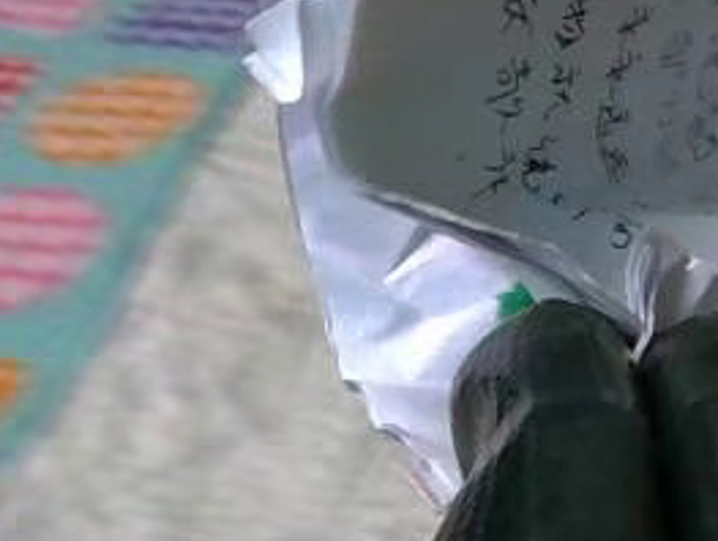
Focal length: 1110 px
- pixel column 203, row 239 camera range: 0.742m.
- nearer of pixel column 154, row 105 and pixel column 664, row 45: Pixel column 664, row 45.
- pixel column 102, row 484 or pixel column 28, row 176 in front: Pixel column 102, row 484.
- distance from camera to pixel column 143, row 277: 0.718m.
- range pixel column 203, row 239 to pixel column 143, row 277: 0.047m.
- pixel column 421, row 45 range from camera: 0.117m.
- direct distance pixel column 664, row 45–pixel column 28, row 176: 0.736m.
